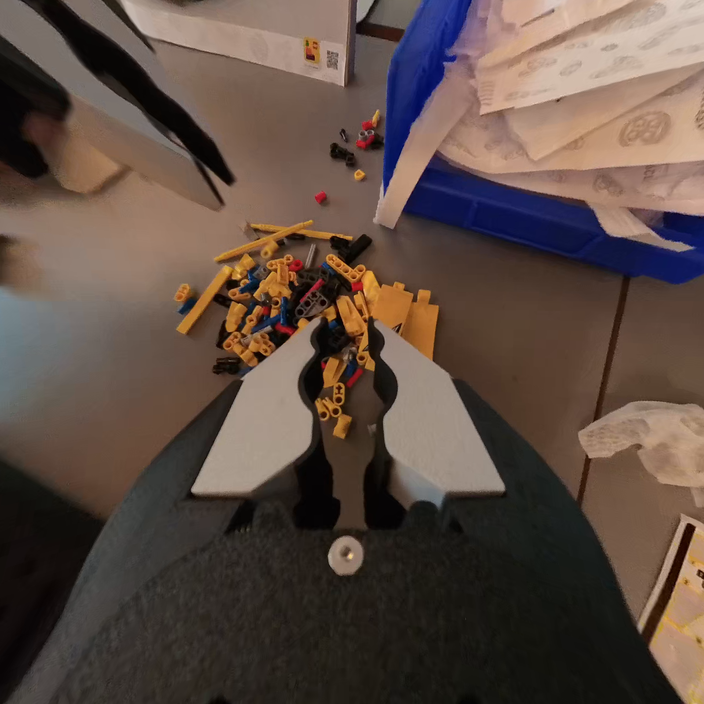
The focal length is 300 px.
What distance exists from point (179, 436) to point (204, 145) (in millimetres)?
170

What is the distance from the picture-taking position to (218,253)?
248 mm

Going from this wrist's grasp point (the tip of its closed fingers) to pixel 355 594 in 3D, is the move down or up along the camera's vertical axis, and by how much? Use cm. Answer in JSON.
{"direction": "down", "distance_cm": 5.2}

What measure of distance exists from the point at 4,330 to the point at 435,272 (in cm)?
34.8

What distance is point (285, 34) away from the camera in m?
0.285

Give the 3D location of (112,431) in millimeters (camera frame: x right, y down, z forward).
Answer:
(-170, 57, 209)

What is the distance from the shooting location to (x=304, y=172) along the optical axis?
26.8cm

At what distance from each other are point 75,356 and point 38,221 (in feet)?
0.479

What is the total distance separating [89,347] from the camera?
229 mm

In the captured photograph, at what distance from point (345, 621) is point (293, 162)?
31.8 cm

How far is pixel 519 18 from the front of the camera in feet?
0.620

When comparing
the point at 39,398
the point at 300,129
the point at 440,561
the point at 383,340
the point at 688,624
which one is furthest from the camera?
the point at 300,129

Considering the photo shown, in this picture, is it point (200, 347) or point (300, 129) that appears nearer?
point (200, 347)

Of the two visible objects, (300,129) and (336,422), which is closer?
(336,422)

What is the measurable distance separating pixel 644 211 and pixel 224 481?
11.45 inches

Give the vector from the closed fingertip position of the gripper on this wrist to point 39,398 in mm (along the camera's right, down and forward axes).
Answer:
(-231, 50, 67)

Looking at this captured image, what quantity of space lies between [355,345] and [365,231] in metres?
0.103

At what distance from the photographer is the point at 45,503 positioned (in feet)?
0.623

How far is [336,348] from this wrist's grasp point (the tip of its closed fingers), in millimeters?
54

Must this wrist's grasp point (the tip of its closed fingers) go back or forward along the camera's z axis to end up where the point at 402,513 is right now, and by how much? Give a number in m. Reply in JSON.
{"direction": "forward", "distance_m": 0.033}

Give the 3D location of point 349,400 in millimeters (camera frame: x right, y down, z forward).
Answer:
(-2, 34, 208)

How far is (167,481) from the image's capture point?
0.065 meters

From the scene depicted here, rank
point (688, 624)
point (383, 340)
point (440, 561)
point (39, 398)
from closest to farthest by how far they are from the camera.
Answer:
point (440, 561) < point (383, 340) < point (688, 624) < point (39, 398)

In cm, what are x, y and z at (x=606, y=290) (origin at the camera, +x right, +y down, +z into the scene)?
(19.0, -4.6, 22.1)

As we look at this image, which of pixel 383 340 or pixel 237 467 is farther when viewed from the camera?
pixel 383 340

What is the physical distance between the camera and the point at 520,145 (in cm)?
18.7

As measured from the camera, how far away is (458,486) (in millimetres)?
64
